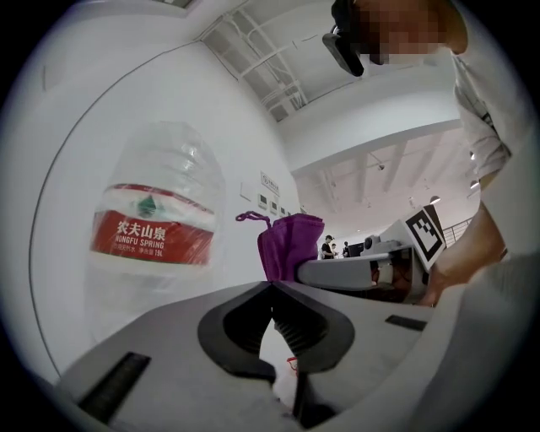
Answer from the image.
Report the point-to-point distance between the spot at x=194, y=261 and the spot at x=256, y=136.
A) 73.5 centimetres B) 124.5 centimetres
B)
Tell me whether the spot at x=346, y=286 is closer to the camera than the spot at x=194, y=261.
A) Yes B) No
A)
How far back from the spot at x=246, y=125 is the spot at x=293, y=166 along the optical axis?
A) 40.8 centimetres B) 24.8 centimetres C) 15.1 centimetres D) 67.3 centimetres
D)
